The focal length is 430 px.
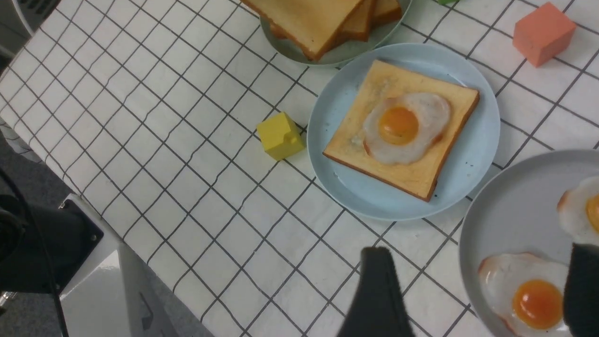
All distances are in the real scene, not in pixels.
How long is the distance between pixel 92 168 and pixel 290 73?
292mm

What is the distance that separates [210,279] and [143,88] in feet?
0.937

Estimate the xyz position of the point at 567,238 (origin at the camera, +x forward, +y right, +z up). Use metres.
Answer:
(0.361, 0.227, -0.059)

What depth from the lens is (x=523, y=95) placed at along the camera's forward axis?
0.415 meters

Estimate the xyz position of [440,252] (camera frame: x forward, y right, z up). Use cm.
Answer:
(39.4, 13.0, -7.8)

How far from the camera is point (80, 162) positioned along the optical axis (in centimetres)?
58.8

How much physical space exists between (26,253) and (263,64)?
13.22 inches

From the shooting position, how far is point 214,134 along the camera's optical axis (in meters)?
0.527

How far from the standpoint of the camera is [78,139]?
60.4 centimetres

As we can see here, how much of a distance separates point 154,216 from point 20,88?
0.361m

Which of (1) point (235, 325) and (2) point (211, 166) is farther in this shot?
(2) point (211, 166)

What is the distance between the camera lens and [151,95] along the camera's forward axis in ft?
1.915

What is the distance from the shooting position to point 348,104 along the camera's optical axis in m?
0.471

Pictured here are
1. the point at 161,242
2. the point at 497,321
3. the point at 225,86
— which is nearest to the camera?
the point at 497,321

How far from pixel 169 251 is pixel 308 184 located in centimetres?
17.9

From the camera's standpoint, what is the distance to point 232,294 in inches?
17.77

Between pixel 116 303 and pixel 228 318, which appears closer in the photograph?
pixel 228 318

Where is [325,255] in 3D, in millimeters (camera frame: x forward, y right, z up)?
(431, 26, -87)

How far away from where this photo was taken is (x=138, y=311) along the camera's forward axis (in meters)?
0.531

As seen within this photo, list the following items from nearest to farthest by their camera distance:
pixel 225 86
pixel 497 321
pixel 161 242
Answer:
pixel 497 321
pixel 161 242
pixel 225 86

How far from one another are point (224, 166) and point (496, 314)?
1.050 feet

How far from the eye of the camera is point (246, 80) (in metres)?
0.536

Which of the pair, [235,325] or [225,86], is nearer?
[235,325]
